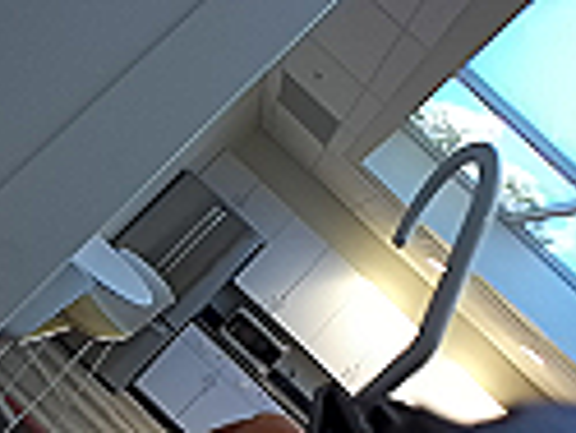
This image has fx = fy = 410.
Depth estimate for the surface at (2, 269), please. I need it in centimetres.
39.2
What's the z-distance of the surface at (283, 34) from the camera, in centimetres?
46.9
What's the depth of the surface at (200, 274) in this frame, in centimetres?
363.7
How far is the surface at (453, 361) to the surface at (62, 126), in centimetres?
472.4
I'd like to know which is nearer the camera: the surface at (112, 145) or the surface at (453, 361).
surface at (112, 145)
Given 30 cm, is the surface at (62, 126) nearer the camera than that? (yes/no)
No
